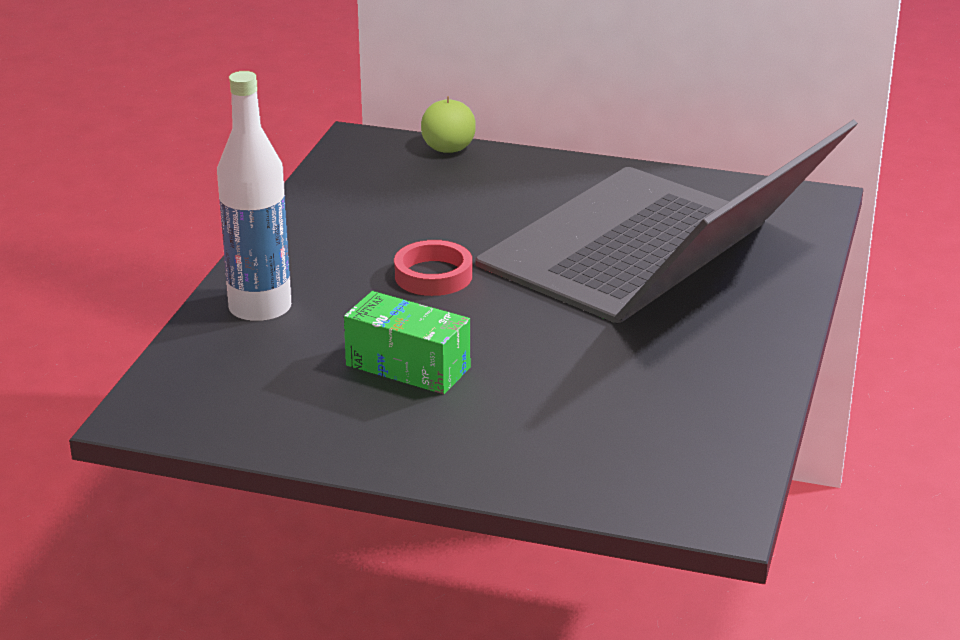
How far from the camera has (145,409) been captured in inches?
81.35

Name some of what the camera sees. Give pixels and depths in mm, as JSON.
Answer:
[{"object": "box", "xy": [407, 342], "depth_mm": 2078}, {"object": "bottle", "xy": [252, 212], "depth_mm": 2150}]

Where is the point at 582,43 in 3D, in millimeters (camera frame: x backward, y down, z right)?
(-2682, -400, 148)

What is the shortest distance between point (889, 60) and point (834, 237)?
0.32 metres

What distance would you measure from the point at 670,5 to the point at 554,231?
0.43 metres

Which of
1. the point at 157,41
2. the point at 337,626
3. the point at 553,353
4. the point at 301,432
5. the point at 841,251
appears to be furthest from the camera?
the point at 157,41

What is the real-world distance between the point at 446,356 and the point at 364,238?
377 mm

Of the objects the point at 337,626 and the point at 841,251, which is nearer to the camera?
the point at 841,251

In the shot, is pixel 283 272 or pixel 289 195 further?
pixel 289 195

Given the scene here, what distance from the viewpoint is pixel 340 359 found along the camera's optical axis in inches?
84.75

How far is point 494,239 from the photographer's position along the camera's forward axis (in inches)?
94.32

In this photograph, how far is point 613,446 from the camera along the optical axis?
6.571ft

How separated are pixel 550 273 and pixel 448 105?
0.39 metres

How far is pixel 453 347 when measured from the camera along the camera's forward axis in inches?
81.91

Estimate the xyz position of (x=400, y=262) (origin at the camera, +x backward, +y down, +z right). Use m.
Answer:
(-2.297, -0.071, -0.098)

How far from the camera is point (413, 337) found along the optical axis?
2070mm

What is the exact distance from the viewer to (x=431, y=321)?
209.4 cm

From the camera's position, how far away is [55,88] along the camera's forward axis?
425.5 centimetres
